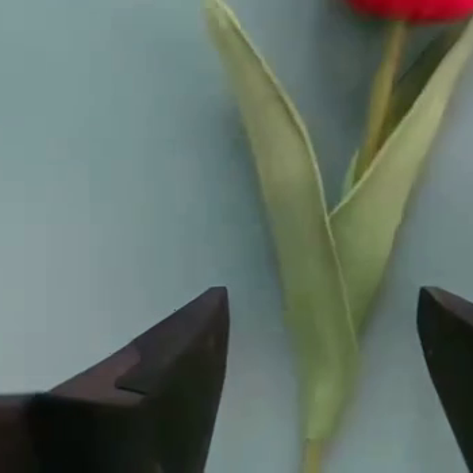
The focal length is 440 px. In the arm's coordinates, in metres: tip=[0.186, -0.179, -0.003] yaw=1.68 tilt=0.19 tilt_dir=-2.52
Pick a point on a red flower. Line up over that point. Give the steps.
Red flower: at (339, 230)
Spot straight below the gripper: (335, 302)
Gap right in the picture: about 0.000 m
Gap up in the picture: about 0.019 m
Picture right, in the arm's axes = (cos(yaw), sin(yaw)) = (cos(1.68), sin(1.68)) = (-0.109, 0.994)
Picture up, in the arm's axes = (-sin(yaw), cos(yaw)) = (-0.994, -0.109)
Move = gap right * picture right + gap up * picture up = 0.000 * (-0.109, 0.994) + 0.019 * (-0.994, -0.109) = (-0.019, -0.002) m
Goal = tip + move = (0.186, -0.179) + (-0.019, -0.002) = (0.167, -0.181) m
Distance to move = sqrt((-0.019)^2 + (-0.002)^2) = 0.019 m
Already lined up (within 0.02 m)? 0.019 < 0.02, so yes
